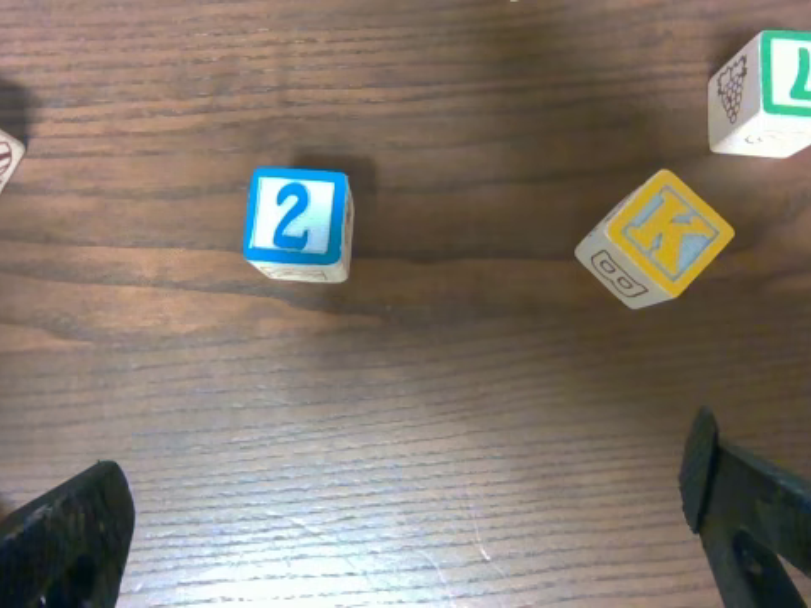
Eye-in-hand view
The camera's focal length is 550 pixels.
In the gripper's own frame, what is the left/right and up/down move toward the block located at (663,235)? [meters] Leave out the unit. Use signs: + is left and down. -0.081, -0.020
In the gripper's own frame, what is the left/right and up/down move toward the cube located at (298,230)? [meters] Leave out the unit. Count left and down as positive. 0.030, -0.022
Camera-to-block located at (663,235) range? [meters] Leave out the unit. 0.167
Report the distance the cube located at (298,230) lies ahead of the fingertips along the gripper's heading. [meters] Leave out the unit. 0.088
